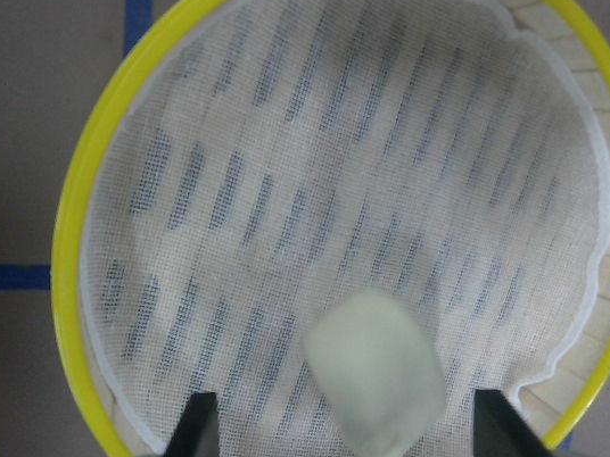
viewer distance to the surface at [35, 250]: 7.9 inches
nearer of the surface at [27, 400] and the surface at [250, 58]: the surface at [250, 58]
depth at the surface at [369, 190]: 8.5 inches
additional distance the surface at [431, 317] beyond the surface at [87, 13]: 1.8 inches
